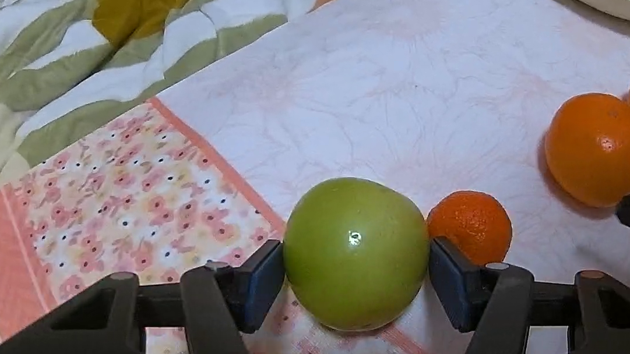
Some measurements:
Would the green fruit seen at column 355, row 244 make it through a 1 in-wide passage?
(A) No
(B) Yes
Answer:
A
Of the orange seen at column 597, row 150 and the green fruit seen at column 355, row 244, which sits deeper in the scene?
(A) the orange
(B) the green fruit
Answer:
A
